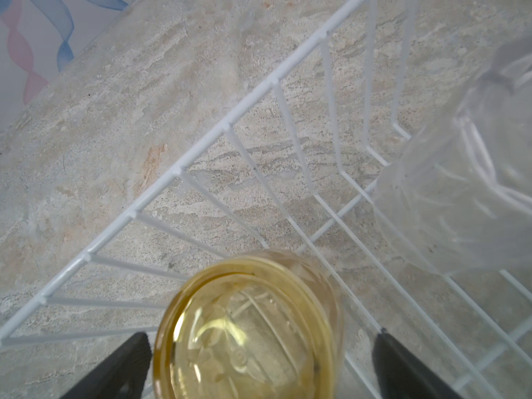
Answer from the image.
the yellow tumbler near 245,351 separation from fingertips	1.7 centimeters.
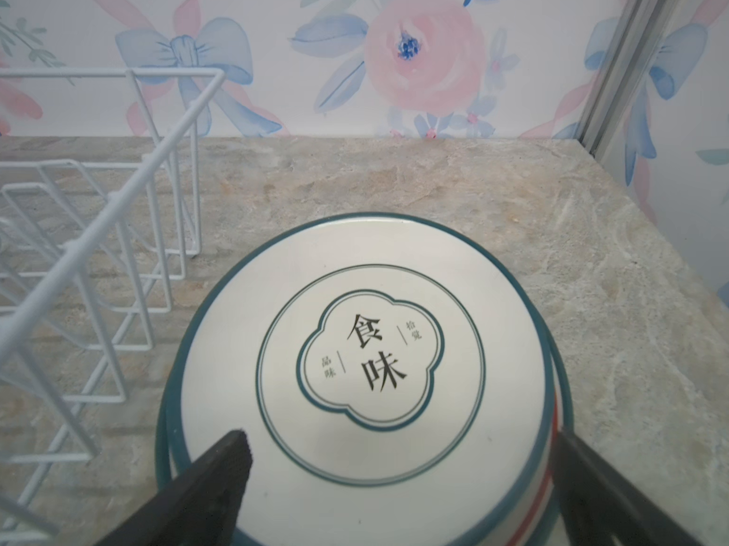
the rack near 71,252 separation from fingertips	10.9 centimeters.
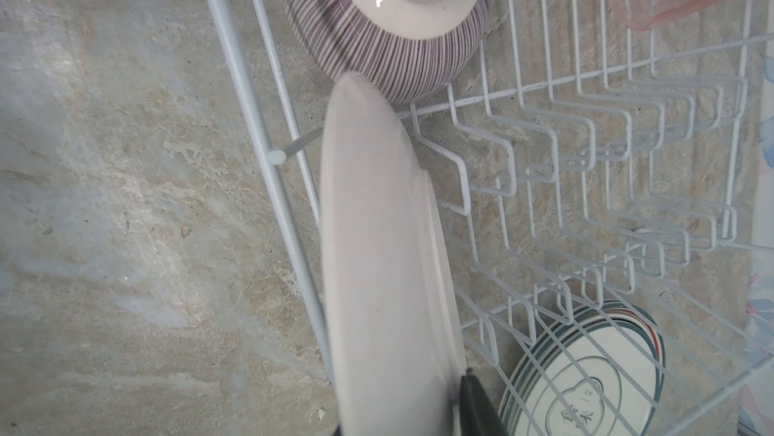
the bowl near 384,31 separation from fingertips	12.6 centimeters.
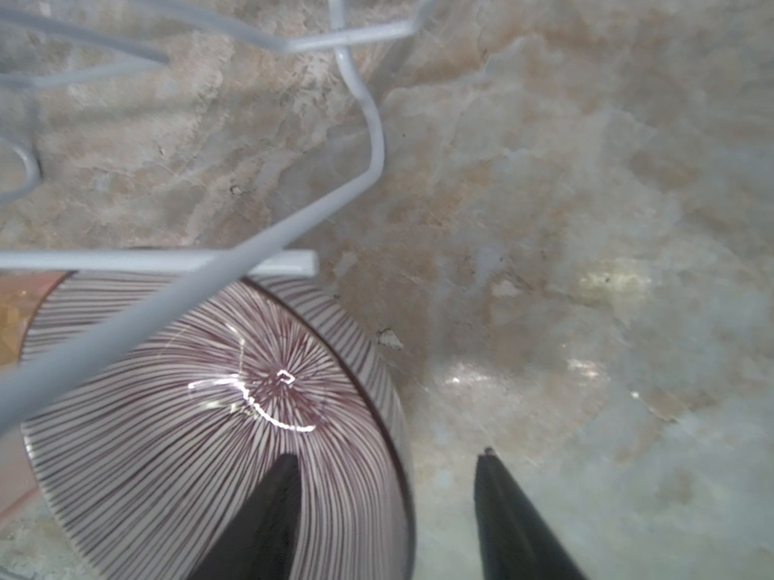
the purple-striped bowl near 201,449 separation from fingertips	7.8 centimeters.
